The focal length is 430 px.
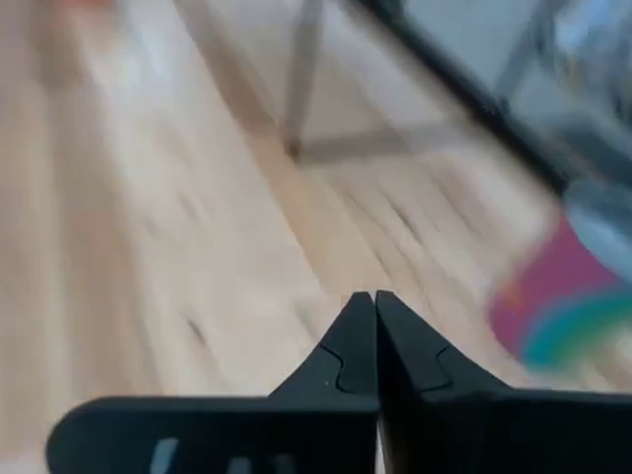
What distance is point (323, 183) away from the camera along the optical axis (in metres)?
0.309

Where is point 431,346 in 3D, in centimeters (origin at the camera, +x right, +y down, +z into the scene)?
(2.0, 1.9, 7.4)

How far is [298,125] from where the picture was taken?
0.348 metres

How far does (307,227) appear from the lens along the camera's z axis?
0.279m

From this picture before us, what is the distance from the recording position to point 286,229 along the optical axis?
10.81 inches

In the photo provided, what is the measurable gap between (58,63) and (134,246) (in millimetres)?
204

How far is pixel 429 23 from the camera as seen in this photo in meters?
0.504

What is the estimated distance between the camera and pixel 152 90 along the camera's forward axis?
34.6cm

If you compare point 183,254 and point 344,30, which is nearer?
point 183,254

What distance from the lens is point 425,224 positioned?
29.9 centimetres

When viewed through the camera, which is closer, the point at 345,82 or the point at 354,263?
the point at 354,263

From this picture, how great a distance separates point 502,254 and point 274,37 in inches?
12.26

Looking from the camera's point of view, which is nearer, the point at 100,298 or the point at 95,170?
the point at 100,298

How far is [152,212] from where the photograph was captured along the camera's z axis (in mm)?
265

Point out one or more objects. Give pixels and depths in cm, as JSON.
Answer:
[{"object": "pink can", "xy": [583, 310], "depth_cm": 19.6}]

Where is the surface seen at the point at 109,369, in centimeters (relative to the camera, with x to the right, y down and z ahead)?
(-9.6, 6.2, 20.1)

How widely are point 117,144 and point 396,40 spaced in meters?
0.332

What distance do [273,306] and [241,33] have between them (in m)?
0.316
